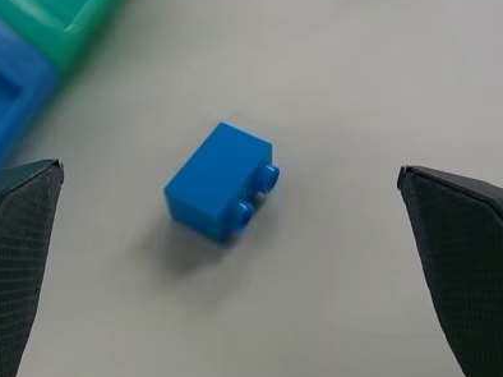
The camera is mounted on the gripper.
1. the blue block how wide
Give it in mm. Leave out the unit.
26
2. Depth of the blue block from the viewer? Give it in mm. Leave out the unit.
148
